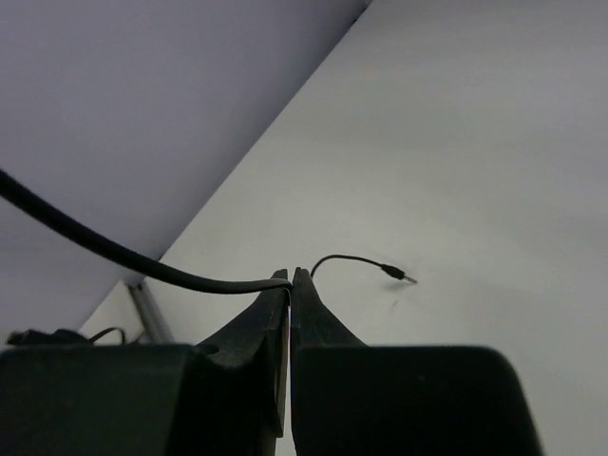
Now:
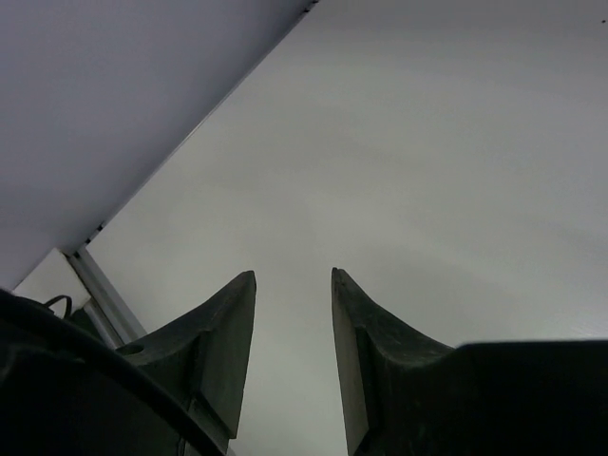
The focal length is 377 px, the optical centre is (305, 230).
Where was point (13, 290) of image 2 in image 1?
[83, 324]
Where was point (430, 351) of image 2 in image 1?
on the gripper
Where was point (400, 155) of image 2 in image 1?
[464, 147]
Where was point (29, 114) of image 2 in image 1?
[92, 153]
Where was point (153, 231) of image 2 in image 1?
[203, 258]
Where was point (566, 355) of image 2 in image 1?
on the gripper
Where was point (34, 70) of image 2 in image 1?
[94, 112]
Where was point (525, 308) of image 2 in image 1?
out of view
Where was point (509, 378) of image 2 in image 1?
on the gripper
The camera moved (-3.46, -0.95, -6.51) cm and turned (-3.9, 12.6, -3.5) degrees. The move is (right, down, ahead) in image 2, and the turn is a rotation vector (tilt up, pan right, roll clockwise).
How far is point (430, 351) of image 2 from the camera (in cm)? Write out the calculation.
Same point in image 1: it moves with the camera, so can't triangulate
Depth ~ 7.0 cm
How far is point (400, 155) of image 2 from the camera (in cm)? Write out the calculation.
Same point in image 1: (464, 147)
Lens distortion: small
Without the rotation = (464, 147) rotated by (3.9, -12.6, 3.5) degrees = (380, 133)
Disparity in y = 133 - 155 = -22 px
Pixels from centre = 133 - 230 = -97 px
Depth = (focal length * move down - pixels from centre * move ahead) / disparity = (377 * (-0.95) - (-97) * (-6.51)) / (-22) = (-358.15 - 631.47) / (-22) = -989.62 / (-22) = 45.0 cm
